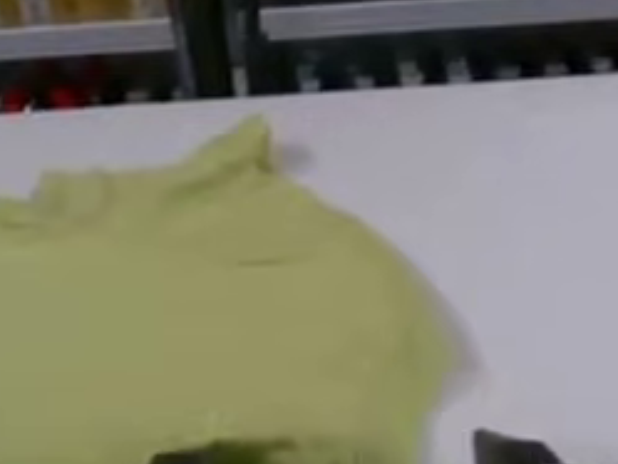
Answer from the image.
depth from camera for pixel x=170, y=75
Its depth is about 1299 millimeters.
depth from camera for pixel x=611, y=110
Its depth is about 522 millimeters.
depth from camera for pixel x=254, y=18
Its depth is about 1030 millimeters.
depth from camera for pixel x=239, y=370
Its depth is about 327 millimeters.
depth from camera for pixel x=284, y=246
Its depth is about 404 millimeters.
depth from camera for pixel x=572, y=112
Its depth is about 527 millimeters.
